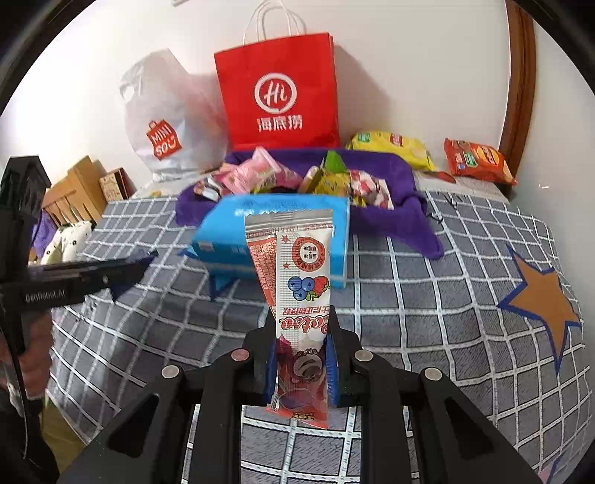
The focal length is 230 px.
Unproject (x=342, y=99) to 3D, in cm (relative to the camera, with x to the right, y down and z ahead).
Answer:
(9.1, -34.7, 42.9)

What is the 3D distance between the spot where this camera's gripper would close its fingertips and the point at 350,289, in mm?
103

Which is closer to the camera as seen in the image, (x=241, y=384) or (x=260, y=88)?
(x=241, y=384)

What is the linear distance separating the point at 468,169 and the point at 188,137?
23.95 inches

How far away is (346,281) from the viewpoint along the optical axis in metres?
0.22

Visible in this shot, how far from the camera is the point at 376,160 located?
38.8cm

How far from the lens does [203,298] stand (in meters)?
0.23

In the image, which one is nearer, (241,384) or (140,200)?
(241,384)

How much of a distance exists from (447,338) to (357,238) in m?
0.16

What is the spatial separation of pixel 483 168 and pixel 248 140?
525 mm

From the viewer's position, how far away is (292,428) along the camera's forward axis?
0.13 metres

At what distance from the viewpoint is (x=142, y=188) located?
18.99 inches

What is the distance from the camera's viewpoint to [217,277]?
24.9cm

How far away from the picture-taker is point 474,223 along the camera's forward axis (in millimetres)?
272

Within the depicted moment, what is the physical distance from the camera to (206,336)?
19.5 cm

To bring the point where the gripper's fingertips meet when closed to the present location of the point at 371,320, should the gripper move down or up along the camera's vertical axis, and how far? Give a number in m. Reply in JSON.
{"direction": "down", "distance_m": 0.024}

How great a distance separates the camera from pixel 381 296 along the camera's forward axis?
8.31 inches

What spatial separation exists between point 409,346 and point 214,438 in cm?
17.9

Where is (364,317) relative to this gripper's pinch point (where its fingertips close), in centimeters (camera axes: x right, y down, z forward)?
(5.6, 2.2, 6.9)

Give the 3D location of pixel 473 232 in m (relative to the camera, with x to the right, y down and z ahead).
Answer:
(0.245, -0.030, 0.260)

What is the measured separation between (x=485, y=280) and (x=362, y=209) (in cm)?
17.4

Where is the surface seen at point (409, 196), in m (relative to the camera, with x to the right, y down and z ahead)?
(0.141, -0.075, 0.271)

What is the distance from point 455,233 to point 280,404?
0.29 metres

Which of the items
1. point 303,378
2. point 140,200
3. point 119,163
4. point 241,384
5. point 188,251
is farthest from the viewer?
point 119,163

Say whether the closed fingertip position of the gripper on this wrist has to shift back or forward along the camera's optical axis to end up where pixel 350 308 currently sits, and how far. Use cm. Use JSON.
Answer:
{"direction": "forward", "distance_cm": 7.8}

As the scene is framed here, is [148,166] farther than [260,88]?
Yes

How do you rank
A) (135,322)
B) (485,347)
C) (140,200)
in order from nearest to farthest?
(485,347)
(135,322)
(140,200)
